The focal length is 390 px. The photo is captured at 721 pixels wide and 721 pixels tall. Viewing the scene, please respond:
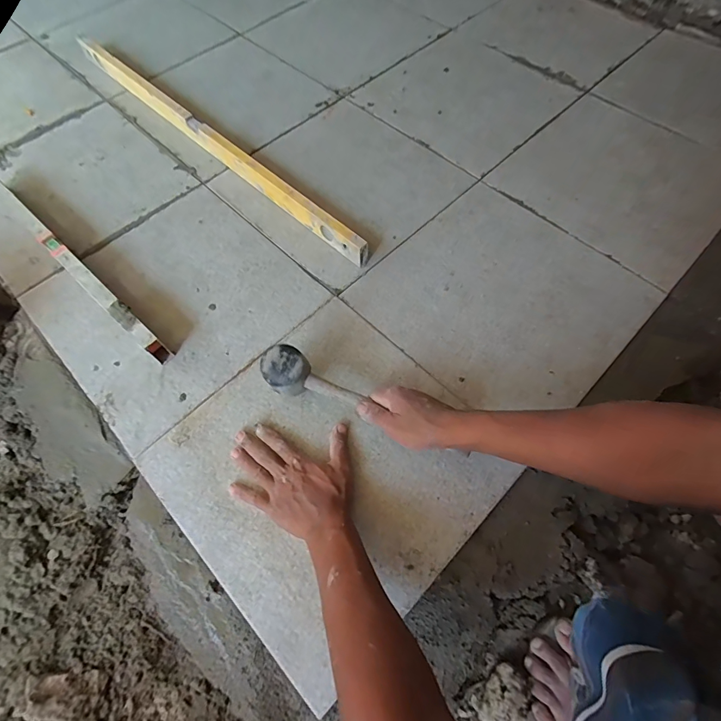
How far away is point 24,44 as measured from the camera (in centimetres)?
105.1

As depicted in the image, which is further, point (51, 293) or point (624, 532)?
point (51, 293)

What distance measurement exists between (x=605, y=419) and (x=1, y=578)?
770 millimetres

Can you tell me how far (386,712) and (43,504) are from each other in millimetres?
566

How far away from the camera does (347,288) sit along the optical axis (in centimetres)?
68.5

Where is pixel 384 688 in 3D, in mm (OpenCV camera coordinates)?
(19, 252, 302)

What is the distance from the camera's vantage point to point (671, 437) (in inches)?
13.13

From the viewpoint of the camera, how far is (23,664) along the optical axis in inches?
19.60

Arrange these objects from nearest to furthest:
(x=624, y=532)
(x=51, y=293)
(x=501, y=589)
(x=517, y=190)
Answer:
(x=501, y=589) → (x=624, y=532) → (x=51, y=293) → (x=517, y=190)

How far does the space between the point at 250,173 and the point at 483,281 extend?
0.488 m

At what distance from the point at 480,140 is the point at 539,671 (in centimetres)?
94.1

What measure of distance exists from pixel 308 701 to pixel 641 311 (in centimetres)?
74.0

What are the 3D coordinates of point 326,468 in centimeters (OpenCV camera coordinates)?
(-4.5, 14.1, 51.6)

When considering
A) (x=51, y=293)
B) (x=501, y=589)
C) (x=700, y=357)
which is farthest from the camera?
(x=51, y=293)

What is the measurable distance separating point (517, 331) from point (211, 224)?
600 mm

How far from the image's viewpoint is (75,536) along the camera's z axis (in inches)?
22.04

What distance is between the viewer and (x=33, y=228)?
0.691 meters

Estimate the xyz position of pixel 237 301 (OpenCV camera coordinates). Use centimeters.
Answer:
(-21.3, -10.2, 68.3)

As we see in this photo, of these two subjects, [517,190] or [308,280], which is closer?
[308,280]

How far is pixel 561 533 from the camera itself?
523 mm

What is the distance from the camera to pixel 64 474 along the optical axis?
0.567m

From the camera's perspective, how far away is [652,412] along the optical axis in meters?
0.352

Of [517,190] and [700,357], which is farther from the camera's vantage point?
[517,190]
